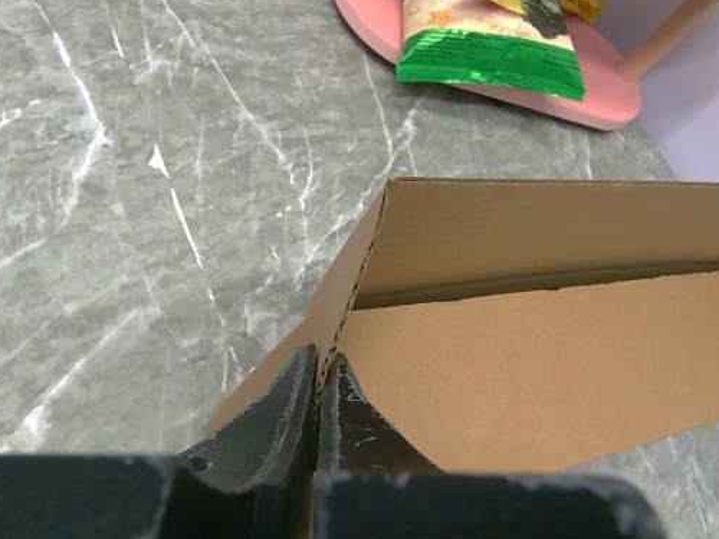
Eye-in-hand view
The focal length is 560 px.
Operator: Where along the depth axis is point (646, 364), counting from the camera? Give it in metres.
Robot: roughly 0.208 metres
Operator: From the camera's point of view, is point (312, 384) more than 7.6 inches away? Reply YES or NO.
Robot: NO
